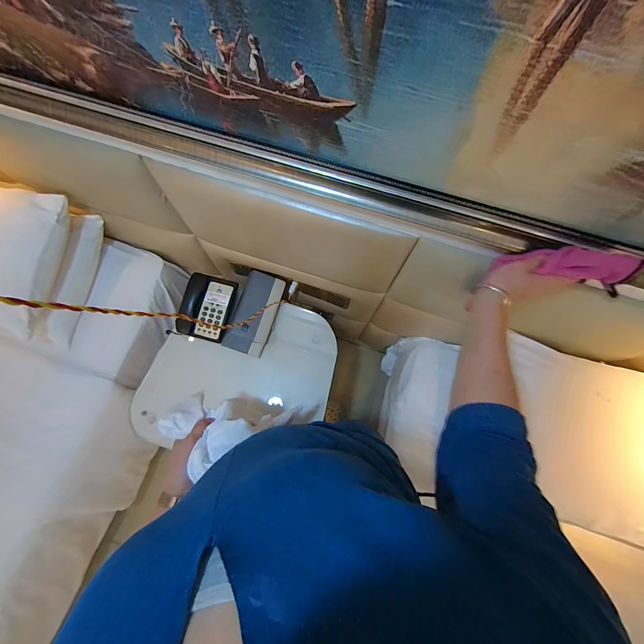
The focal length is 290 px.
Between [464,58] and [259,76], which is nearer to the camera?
[464,58]

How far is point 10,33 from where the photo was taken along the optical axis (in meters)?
0.49

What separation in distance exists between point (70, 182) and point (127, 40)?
1.17 m

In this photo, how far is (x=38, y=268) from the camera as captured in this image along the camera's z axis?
851 mm

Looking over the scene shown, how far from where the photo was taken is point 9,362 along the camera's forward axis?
3.272ft

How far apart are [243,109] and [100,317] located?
0.98 metres

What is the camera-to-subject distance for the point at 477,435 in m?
0.37

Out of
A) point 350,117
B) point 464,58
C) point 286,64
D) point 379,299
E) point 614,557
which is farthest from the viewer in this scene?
point 614,557

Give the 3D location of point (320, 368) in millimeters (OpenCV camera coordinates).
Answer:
(-4, 152, 959)

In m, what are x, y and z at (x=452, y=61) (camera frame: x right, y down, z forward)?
(0.146, -0.292, 0.324)

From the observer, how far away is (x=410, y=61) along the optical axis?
33.7 centimetres

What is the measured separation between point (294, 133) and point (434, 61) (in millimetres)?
230

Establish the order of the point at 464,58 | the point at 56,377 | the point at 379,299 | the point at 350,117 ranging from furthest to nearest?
the point at 56,377, the point at 379,299, the point at 350,117, the point at 464,58

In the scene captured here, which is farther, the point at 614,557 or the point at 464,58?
the point at 614,557

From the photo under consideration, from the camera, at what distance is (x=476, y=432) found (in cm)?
37.8

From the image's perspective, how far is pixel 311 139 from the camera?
480 millimetres

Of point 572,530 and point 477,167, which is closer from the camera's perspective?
point 477,167

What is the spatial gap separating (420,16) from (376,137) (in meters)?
0.15

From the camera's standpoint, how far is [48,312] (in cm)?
94.1

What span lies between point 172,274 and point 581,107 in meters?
1.20

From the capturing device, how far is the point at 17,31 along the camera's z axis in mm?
479

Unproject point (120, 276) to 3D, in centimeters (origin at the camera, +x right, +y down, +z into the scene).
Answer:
(-75.0, -16.8, 107.6)

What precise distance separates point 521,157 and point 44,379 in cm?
152.9
